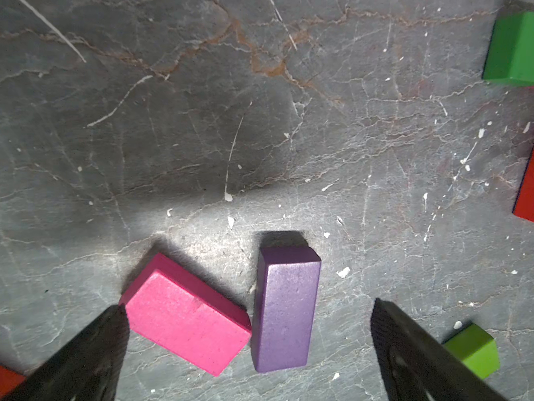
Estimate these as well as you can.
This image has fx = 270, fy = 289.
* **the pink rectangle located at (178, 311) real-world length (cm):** 6.1
